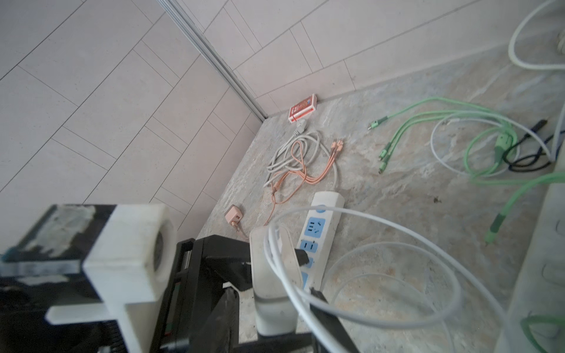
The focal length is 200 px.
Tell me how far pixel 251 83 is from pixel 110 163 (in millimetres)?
516

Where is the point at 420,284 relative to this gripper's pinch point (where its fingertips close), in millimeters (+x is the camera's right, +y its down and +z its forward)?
(182, 58, 147)

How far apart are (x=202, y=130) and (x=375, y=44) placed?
567 millimetres

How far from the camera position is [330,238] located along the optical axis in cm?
33.4

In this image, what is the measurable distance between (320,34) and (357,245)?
1.536 feet

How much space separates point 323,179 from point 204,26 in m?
0.601

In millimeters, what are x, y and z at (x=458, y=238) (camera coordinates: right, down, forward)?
(227, 54, 241)

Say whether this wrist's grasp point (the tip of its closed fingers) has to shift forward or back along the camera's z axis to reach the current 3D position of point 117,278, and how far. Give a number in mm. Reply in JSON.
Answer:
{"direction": "back", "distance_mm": 23}

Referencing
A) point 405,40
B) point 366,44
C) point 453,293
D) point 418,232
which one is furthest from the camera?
point 366,44

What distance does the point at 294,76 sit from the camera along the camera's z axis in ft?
2.025

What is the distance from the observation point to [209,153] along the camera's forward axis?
74.3cm

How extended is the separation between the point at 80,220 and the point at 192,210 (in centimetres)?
67.9

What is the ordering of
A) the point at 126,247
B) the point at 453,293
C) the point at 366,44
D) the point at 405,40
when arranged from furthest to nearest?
the point at 366,44 > the point at 405,40 > the point at 453,293 > the point at 126,247

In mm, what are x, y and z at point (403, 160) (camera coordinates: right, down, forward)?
(223, -46, 336)

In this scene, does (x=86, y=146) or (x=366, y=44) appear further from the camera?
(x=86, y=146)

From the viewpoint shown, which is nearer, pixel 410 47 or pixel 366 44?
pixel 410 47

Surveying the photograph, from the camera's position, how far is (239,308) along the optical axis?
15.72 inches

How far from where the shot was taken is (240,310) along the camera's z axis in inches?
15.58

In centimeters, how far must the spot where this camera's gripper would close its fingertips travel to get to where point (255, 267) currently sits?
1.8

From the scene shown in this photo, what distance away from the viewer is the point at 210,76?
71.7 centimetres

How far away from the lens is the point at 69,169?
521 millimetres

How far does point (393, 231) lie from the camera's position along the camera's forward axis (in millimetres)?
291

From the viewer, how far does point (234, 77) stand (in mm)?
744

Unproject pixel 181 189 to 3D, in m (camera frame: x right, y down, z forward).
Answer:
(-0.317, -0.003, 0.690)

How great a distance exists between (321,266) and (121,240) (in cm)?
29.6

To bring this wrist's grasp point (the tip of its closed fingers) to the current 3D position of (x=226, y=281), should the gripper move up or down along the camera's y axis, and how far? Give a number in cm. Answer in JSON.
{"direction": "down", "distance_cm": 2.0}

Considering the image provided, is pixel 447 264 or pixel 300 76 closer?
pixel 447 264
